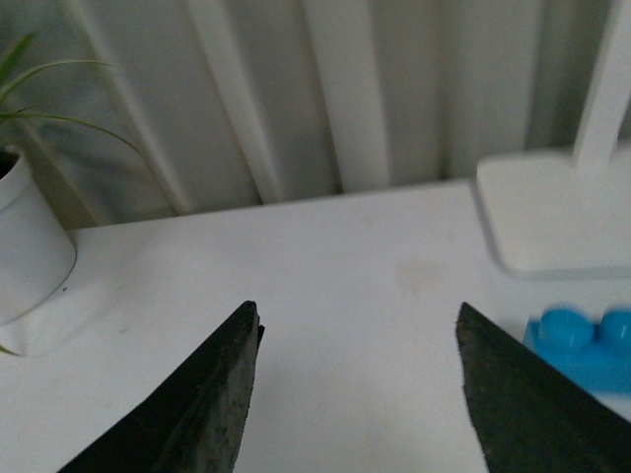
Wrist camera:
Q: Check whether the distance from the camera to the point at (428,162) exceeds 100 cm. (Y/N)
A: N
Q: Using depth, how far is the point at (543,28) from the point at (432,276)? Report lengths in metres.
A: approximately 0.283 m
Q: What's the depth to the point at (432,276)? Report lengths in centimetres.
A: approximately 37.3 cm
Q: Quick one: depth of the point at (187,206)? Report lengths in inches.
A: approximately 22.8 in
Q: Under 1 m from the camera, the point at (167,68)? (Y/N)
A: Y
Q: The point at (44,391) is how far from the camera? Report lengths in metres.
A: approximately 0.354 m
